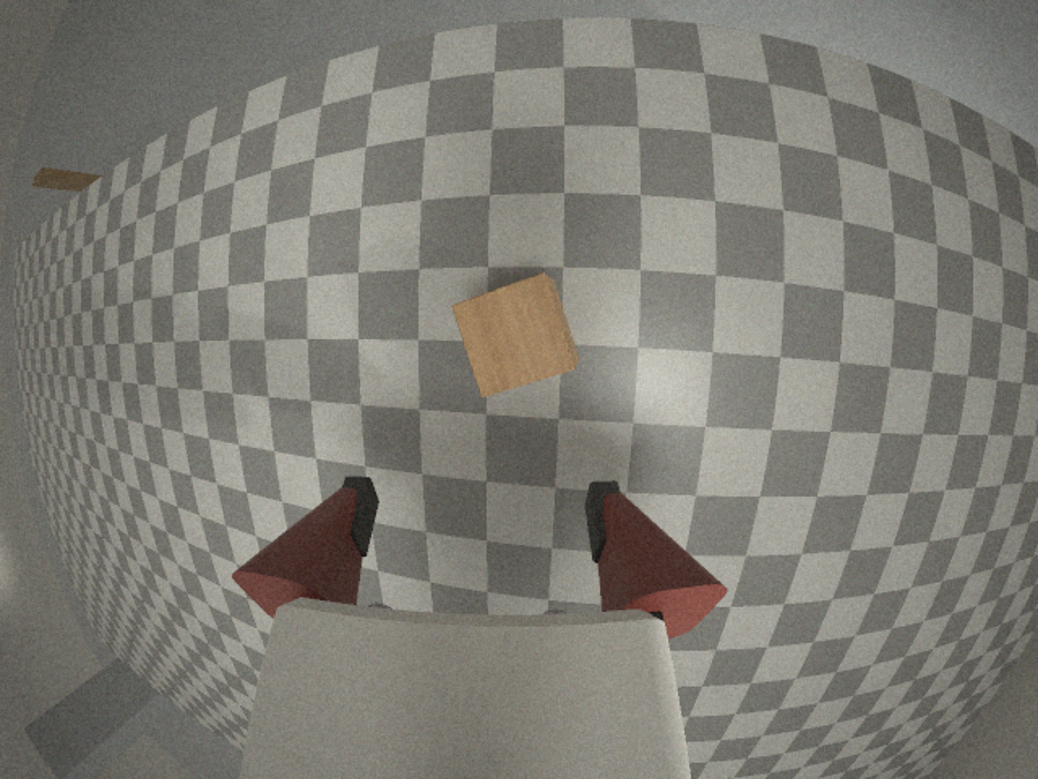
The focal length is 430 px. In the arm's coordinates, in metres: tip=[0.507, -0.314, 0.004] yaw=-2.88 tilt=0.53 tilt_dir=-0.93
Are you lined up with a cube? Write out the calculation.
Cube: pixel (516, 335)
Going straight down, the gripper lands at: (519, 436)
Offset right in the picture ~ 0.005 m
Offset up in the picture ~ 0.046 m
Picture right, in the arm's axes = (cos(yaw), sin(yaw)) = (cos(-2.88), sin(-2.88)) = (-0.966, -0.259)
Picture up, in the arm's axes = (-sin(yaw), cos(yaw)) = (0.259, -0.966)
Move = offset right * picture right + offset up * picture up = 0.005 * (-0.966, -0.259) + 0.046 * (0.259, -0.966) = (0.007, -0.046) m
Target = tip + move = (0.507, -0.314) + (0.007, -0.046) = (0.514, -0.360) m
Length of the move = sqrt(0.007**2 + (-0.046)**2) = 0.047 m
Lined up (within 0.02 m)? 0.047 >= 0.02, so no
